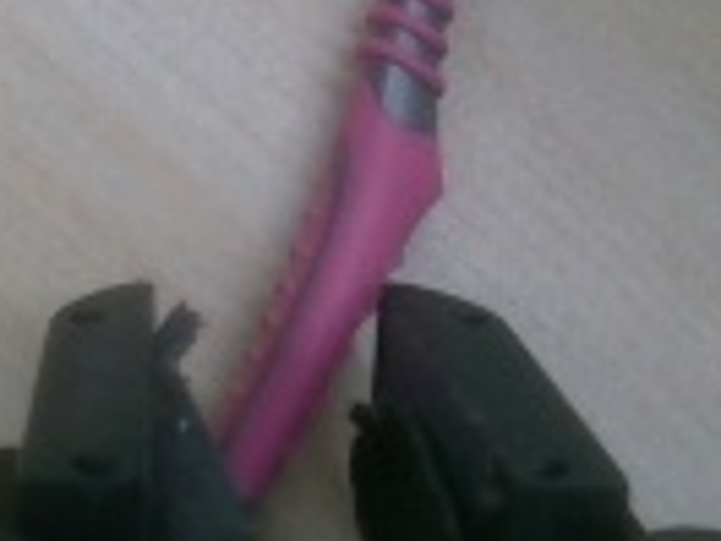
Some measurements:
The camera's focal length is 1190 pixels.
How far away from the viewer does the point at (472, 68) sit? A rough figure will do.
0.13 m

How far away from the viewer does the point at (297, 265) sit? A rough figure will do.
0.11 m

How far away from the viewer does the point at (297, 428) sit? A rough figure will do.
0.10 m

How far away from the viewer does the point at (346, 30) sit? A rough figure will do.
0.12 m

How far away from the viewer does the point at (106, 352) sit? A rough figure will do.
0.08 m

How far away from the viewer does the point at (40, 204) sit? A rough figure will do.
0.12 m

